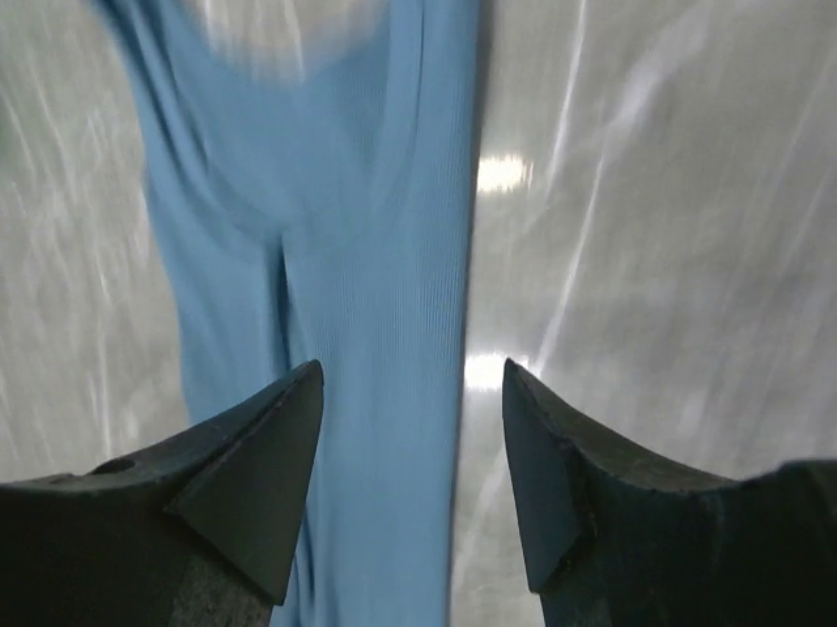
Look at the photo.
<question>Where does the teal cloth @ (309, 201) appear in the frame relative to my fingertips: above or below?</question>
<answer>In the frame, the teal cloth @ (309, 201) is above the fingertips.</answer>
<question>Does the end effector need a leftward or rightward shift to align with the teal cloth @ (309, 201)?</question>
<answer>My answer: left.</answer>
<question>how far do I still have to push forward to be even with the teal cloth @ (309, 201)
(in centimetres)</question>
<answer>13.9 cm ahead.</answer>
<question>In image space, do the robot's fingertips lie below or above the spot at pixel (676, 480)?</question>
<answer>The robot's fingertips appear above the spot at pixel (676, 480) in the frame.</answer>
